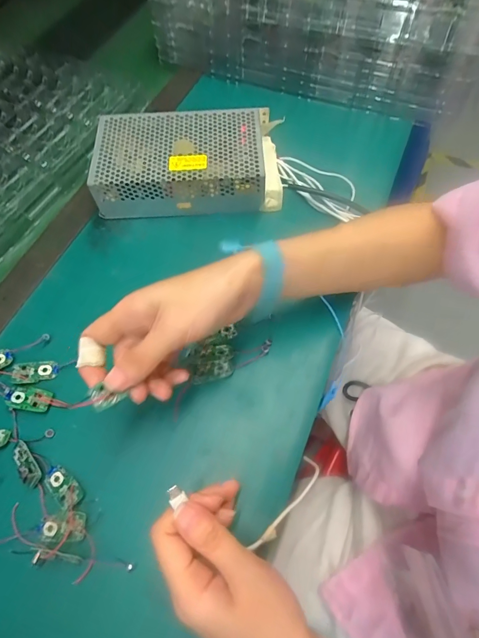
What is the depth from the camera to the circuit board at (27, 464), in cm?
29.6
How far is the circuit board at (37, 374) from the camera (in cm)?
33.3
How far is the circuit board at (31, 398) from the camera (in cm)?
32.0
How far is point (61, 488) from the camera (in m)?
0.288
